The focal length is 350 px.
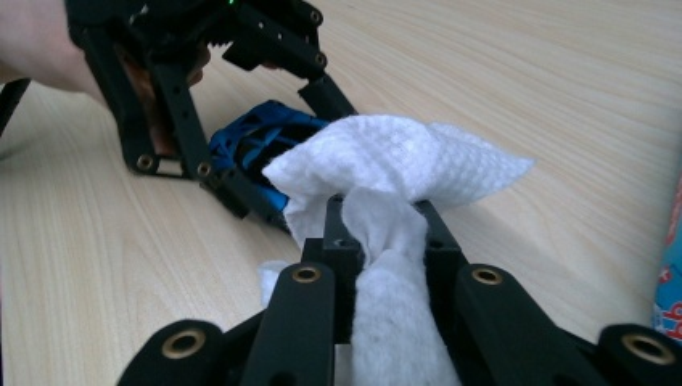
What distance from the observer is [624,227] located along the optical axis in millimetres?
167

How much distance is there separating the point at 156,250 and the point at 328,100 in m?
0.13

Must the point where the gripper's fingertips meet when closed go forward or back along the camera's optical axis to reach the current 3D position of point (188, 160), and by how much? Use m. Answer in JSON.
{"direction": "forward", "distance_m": 0.032}

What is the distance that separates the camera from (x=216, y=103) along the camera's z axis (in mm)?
285

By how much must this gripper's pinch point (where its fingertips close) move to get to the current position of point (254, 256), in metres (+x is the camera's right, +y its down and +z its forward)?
(-0.054, 0.028, 0.074)

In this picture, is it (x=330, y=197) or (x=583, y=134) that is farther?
(x=583, y=134)

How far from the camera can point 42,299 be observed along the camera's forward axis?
7.38 inches

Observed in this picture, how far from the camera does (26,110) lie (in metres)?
0.32

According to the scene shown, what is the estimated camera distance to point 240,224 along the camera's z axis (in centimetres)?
20.2

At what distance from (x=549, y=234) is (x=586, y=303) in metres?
0.04

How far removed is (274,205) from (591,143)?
185 millimetres

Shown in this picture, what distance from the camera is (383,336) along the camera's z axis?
61 mm

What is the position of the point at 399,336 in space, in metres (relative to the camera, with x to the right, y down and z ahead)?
(0.010, 0.025, 0.061)

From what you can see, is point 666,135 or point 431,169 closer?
point 431,169

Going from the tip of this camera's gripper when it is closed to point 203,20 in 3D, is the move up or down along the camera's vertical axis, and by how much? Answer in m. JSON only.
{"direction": "up", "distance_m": 0.080}

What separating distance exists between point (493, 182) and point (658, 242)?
0.380 feet

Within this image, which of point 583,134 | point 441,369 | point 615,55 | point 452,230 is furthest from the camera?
point 615,55

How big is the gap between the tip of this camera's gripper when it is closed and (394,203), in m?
0.02

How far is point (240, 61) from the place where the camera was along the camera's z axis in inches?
7.94

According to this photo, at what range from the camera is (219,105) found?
0.928 feet

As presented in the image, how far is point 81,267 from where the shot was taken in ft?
0.65

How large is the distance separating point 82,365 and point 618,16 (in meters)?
0.43

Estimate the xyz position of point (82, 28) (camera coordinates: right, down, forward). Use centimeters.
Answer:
(-9.5, -6.1, 12.8)

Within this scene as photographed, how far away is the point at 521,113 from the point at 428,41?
11.5 cm

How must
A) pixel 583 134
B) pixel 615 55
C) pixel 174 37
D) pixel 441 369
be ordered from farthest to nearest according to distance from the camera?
pixel 615 55, pixel 583 134, pixel 174 37, pixel 441 369

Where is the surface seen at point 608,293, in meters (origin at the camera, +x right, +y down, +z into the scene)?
(0.115, 0.043, 0.149)
